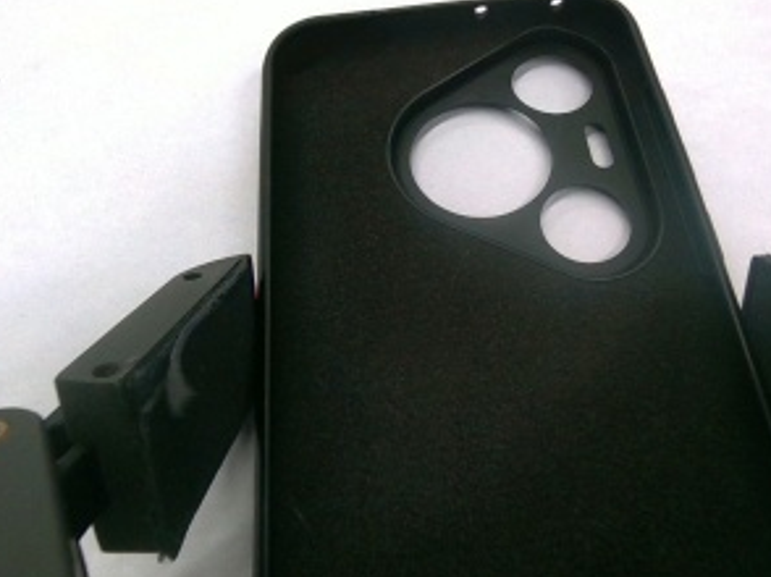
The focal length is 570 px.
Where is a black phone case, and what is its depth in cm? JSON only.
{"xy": [525, 441], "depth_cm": 8.4}
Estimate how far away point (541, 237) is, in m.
0.098
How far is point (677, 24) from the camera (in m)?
0.137
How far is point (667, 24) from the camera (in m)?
0.137
